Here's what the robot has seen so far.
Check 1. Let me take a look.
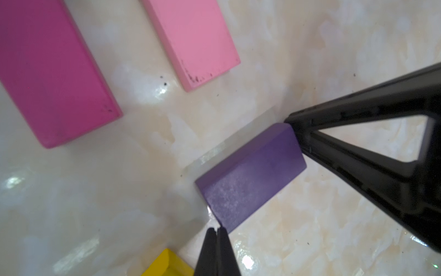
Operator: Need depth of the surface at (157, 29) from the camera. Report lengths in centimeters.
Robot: 8.3
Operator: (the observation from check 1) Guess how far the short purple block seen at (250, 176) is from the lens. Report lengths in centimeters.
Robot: 9.8
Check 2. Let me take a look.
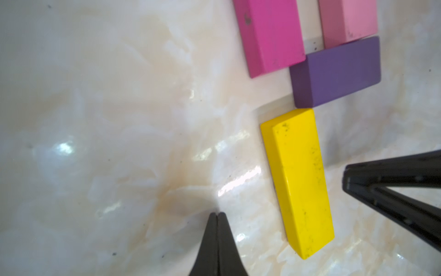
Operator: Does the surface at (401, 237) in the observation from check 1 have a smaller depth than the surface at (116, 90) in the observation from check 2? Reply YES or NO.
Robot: NO
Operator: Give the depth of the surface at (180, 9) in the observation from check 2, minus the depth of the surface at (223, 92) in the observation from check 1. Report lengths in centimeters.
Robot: -2.6
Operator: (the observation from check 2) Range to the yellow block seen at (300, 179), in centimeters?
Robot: 9.4
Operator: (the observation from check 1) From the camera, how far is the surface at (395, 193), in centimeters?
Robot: 8.2
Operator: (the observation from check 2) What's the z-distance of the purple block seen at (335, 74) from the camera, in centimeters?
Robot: 9.4
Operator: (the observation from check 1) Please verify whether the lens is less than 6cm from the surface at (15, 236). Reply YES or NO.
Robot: NO
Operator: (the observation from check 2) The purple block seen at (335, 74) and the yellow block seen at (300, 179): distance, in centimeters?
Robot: 6.3
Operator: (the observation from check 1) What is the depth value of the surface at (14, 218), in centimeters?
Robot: 7.8
